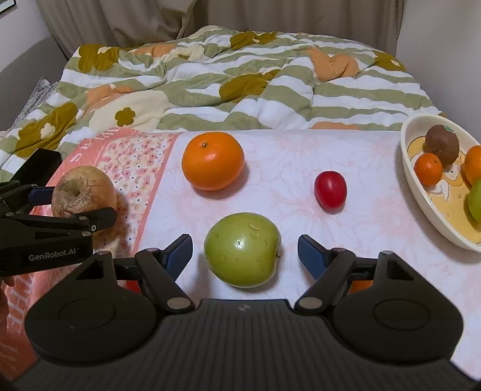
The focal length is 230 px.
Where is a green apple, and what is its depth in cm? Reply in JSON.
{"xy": [242, 260], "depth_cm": 11.5}
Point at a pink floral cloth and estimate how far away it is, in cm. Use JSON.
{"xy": [132, 162], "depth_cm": 25.0}
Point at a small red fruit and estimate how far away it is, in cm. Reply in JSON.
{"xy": [329, 189], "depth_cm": 18.3}
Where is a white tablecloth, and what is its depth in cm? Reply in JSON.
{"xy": [300, 150], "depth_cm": 23.8}
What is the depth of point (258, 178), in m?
0.221
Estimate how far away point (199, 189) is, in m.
0.206
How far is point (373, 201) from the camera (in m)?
0.194
